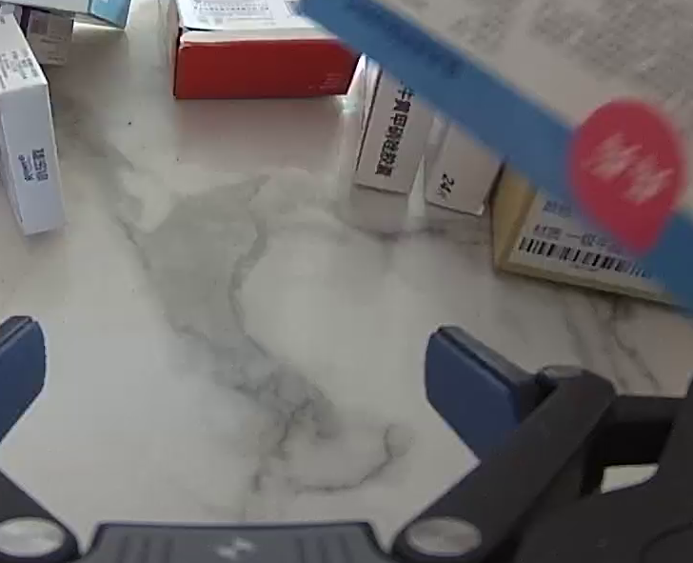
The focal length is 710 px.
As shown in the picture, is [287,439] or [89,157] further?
[89,157]

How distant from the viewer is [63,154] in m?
0.325

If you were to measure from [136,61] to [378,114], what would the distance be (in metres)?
0.169

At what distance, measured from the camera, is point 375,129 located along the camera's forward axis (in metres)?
0.327

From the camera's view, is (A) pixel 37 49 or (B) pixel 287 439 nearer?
(B) pixel 287 439

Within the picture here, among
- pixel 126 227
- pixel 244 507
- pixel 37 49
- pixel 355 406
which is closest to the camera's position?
pixel 244 507

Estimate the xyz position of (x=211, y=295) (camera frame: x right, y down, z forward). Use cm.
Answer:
(-5.4, 0.6, 28.4)

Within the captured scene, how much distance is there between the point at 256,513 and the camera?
0.727 ft

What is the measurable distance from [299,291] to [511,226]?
9.7 cm

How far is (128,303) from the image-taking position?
271 mm

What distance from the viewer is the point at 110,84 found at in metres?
0.375

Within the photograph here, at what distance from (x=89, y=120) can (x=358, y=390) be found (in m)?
0.203

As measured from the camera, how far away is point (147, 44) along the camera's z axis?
1.364 feet

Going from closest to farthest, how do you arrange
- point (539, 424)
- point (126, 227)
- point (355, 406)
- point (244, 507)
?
point (539, 424), point (244, 507), point (355, 406), point (126, 227)

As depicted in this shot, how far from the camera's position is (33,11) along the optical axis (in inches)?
12.26

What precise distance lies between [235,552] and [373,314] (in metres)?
0.235

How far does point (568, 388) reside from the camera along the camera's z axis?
0.326 ft

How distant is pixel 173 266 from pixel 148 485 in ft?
0.338

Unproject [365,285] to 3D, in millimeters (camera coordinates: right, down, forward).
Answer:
(8, 2, 306)

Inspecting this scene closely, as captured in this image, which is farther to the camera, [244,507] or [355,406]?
[355,406]

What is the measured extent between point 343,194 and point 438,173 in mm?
48

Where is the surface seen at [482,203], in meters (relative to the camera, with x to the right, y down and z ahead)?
(0.068, -0.037, 0.347)

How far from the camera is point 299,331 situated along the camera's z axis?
0.280 meters
